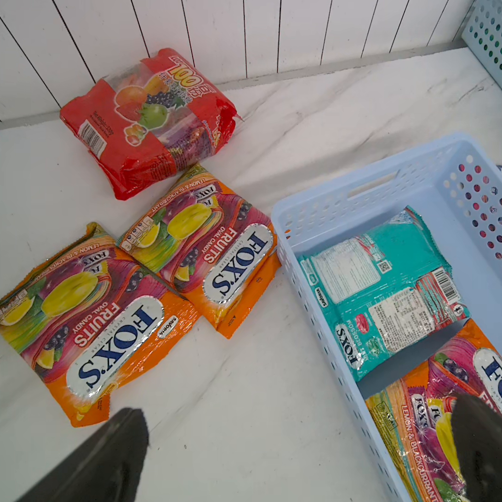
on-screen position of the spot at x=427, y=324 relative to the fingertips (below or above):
Above
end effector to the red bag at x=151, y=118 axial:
30.9 cm
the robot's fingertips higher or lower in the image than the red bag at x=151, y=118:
Lower
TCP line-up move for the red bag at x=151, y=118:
Left 14.4 cm and up 4.7 cm
